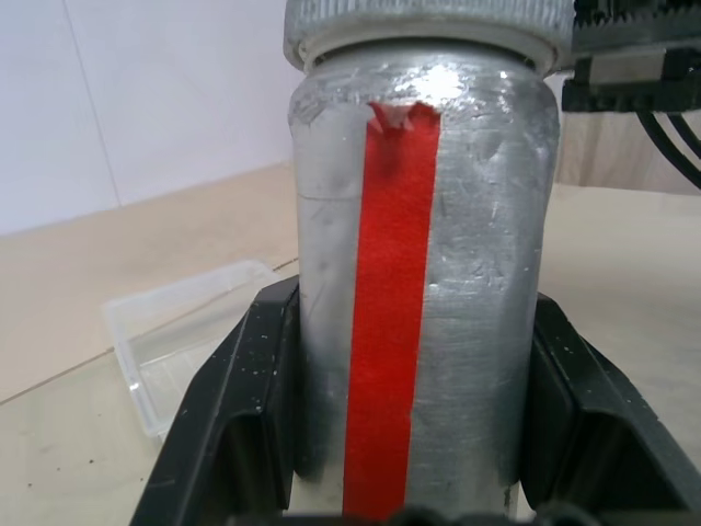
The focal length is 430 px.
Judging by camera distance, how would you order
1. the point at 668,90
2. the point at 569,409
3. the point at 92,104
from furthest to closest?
the point at 92,104 > the point at 668,90 > the point at 569,409

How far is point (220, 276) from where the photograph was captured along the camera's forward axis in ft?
0.977

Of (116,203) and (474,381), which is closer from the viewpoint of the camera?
(474,381)

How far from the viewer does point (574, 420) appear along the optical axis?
0.059 metres

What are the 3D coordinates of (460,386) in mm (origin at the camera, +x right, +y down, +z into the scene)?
(16, 18, 62)

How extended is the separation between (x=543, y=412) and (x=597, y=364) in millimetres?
11

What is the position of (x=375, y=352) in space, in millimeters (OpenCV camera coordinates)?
(3, 13, 62)

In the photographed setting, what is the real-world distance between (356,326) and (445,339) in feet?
0.041

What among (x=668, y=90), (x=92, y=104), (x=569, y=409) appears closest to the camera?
(x=569, y=409)

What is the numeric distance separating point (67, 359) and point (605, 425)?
0.321 meters

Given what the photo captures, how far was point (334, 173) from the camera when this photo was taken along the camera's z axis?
2.42 inches

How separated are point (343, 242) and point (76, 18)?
28.49 inches

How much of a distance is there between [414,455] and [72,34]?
73.4 centimetres

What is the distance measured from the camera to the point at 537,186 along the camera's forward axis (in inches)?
2.45

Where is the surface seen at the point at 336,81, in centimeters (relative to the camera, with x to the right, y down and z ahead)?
(-0.2, -2.5, 6.1)

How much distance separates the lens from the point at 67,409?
0.240m

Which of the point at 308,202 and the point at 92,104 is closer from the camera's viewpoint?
the point at 308,202

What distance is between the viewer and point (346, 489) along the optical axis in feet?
0.218

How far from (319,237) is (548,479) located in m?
0.049

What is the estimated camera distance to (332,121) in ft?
0.199

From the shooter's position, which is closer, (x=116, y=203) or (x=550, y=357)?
(x=550, y=357)

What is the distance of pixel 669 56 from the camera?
0.325ft

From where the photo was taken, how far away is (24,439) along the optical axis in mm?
220
